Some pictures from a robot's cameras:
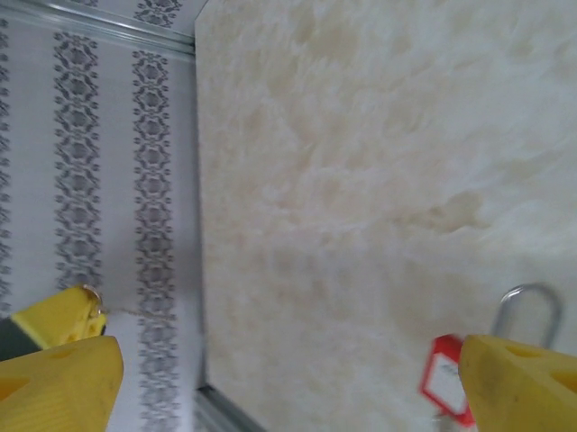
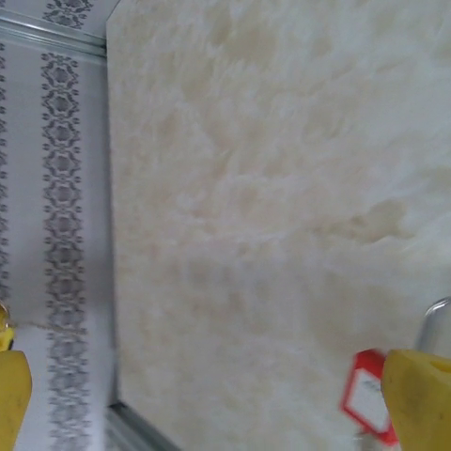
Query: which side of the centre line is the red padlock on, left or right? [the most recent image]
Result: right
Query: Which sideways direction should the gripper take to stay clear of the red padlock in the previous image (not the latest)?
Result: left
